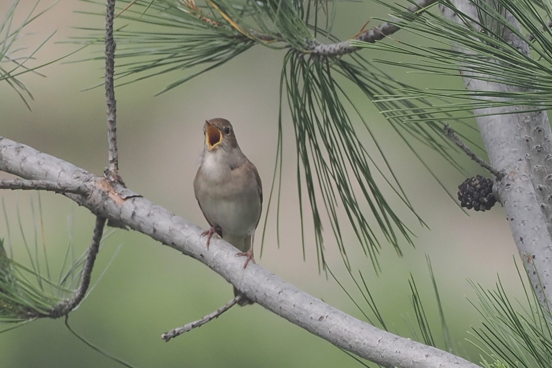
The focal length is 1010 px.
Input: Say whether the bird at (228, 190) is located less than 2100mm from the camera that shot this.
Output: Yes
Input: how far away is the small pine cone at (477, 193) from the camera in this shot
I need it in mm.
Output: About 670mm
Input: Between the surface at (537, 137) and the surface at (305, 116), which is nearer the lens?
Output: The surface at (537, 137)
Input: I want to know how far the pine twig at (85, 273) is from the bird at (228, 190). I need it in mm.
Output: About 253mm
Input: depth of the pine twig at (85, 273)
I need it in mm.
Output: About 686mm
